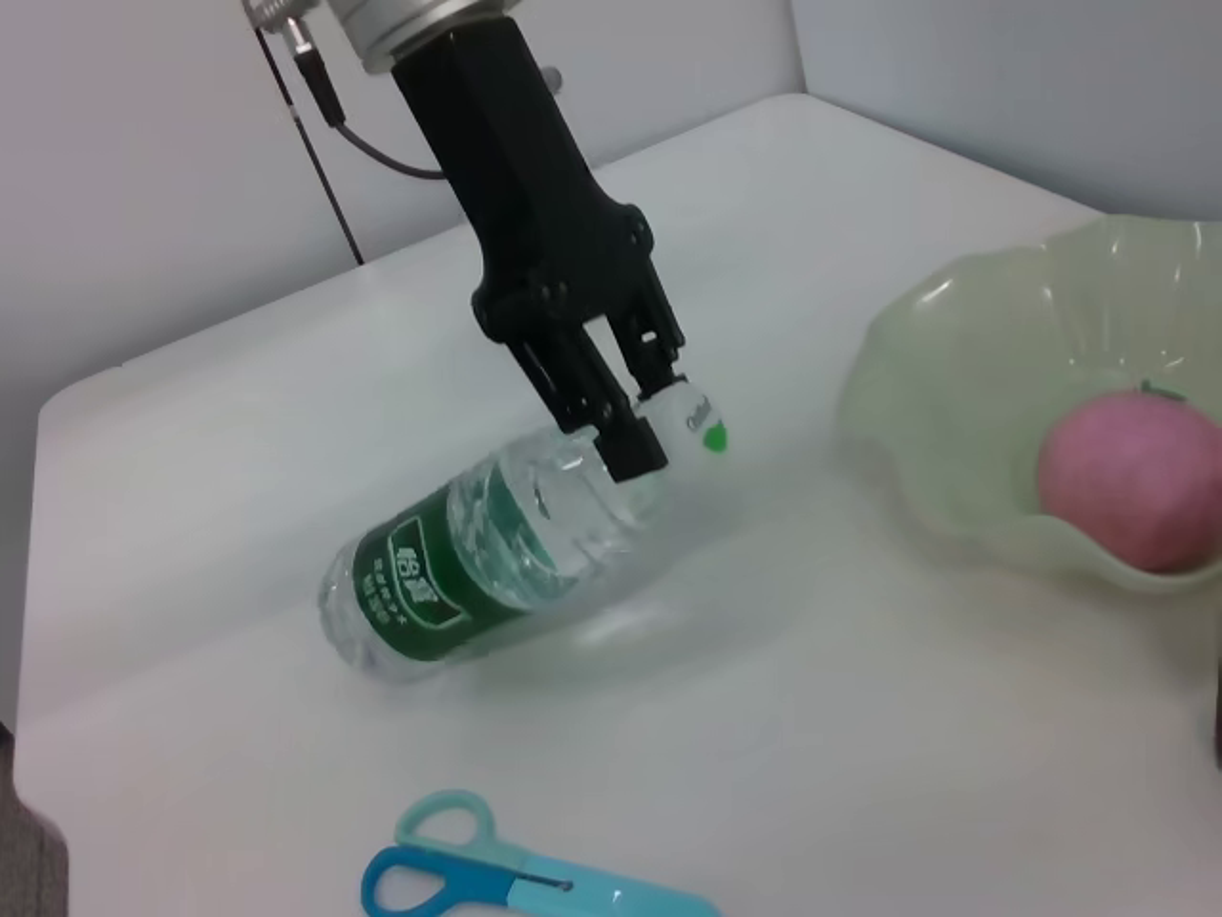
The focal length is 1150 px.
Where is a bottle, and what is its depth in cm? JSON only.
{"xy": [531, 524], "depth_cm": 38.7}
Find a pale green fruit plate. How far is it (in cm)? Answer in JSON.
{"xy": [969, 367], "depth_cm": 50.0}
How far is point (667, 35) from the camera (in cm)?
84.9
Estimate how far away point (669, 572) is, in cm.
48.2
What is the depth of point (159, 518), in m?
0.62
